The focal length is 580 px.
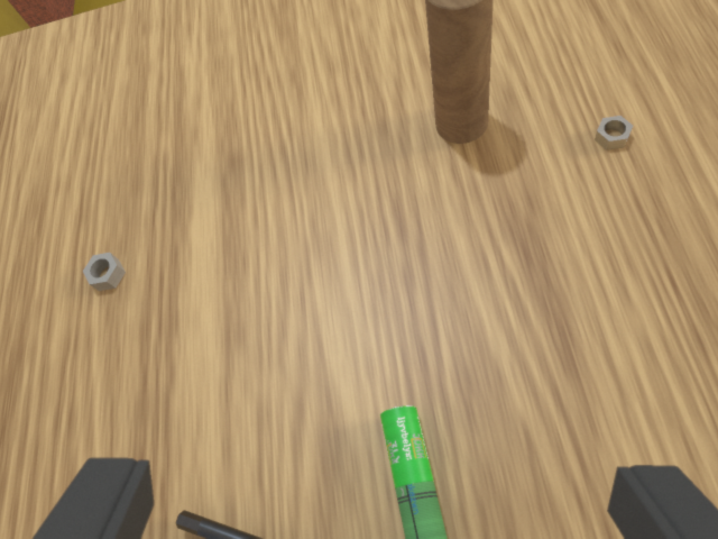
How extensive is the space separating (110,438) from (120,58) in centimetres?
23.4

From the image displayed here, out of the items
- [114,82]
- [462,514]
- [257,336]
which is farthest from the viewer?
[114,82]

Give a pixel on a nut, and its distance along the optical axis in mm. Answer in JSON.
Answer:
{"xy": [617, 126], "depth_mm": 266}

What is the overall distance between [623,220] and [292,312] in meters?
0.146

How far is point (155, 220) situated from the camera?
0.293 m

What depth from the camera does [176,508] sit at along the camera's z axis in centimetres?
22.9

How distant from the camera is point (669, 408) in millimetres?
216

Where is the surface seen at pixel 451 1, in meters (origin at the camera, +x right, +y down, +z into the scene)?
(0.033, -0.097, 0.212)

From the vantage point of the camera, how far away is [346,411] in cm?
23.4

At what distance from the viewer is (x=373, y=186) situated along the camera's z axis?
27.9 cm

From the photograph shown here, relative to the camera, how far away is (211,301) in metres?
0.267

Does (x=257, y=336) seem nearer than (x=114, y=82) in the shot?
Yes

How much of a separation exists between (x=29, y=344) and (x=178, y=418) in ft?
0.305

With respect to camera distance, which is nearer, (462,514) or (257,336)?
(462,514)

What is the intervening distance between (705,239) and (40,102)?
364 mm

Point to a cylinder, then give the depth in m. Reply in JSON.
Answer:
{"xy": [460, 66], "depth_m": 0.235}

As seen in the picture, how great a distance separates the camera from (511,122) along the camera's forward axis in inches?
11.04

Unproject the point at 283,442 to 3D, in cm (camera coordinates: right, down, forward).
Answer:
(-3.1, 7.0, 23.3)

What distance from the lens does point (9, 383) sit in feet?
0.874

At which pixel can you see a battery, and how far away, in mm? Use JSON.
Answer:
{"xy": [412, 474], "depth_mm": 206}
